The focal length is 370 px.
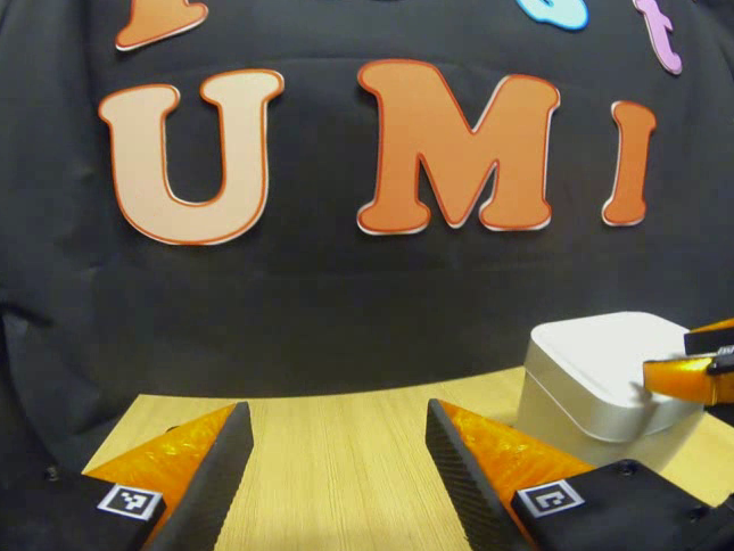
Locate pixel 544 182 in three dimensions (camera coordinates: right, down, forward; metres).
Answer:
(0.345, -0.194, 0.622)

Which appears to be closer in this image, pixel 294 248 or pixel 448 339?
pixel 294 248

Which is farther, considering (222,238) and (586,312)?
(586,312)

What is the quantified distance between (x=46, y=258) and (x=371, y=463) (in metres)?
0.68

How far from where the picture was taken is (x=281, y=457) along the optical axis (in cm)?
53.5

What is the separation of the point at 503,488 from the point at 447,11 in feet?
2.38

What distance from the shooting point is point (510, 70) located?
534 millimetres

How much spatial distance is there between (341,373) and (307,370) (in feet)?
0.22

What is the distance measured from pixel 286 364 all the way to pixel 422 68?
2.112 feet

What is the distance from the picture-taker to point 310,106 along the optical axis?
1.617 feet

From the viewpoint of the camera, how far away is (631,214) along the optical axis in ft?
2.26

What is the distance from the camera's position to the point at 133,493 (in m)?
0.06

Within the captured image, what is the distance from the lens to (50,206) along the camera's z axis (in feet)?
1.39

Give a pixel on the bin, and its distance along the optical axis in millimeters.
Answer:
(600, 386), 281 millimeters

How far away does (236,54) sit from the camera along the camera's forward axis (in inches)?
17.21

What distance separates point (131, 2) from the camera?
0.36 metres

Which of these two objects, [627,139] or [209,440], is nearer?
[209,440]

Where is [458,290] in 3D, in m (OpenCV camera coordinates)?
(0.169, 0.034, 0.662)
